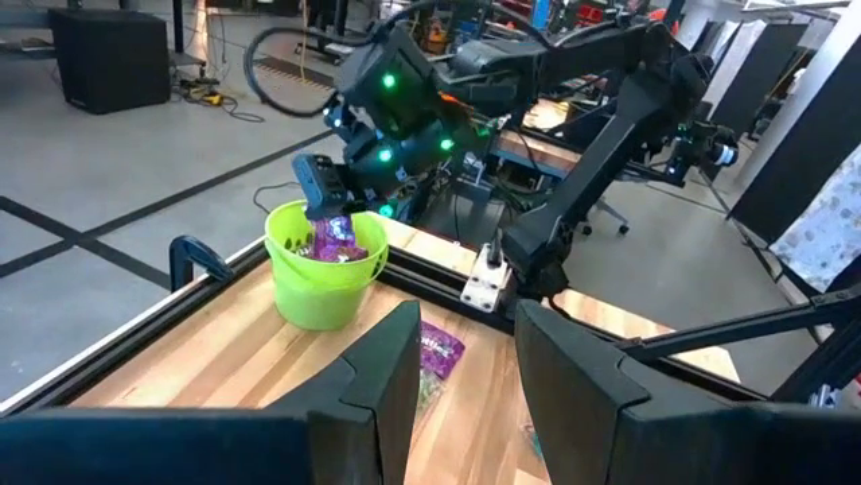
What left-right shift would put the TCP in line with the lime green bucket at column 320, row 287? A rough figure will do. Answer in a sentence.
It's 14cm left.
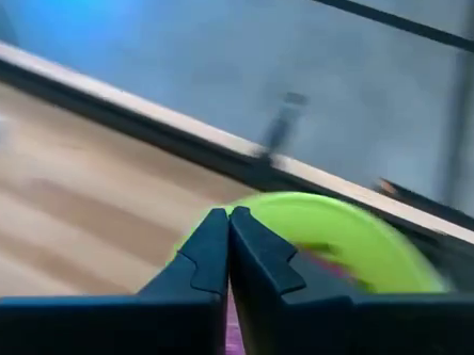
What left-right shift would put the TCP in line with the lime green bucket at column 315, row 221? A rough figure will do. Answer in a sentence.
It's 6cm right.
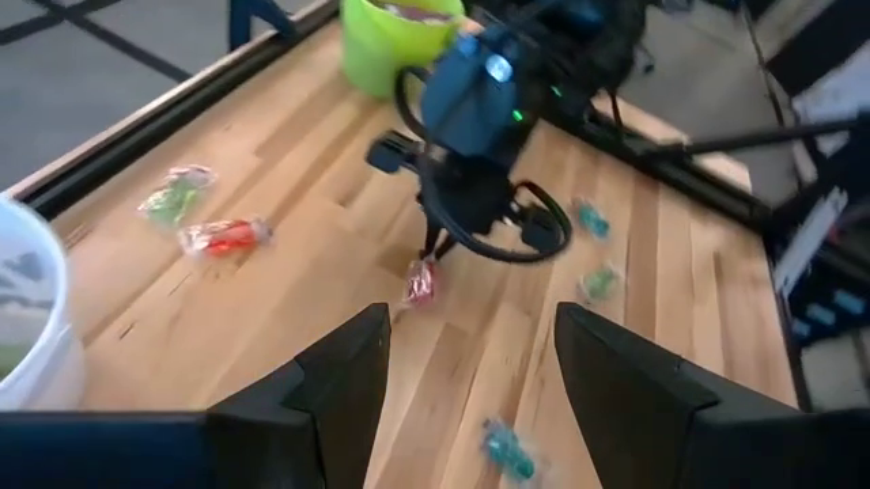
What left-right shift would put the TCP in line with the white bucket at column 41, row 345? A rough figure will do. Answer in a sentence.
It's 19cm left.
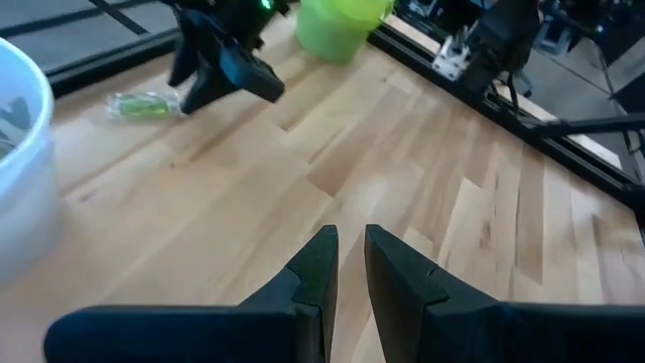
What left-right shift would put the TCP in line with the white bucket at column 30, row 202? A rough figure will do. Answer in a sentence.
It's 19cm left.
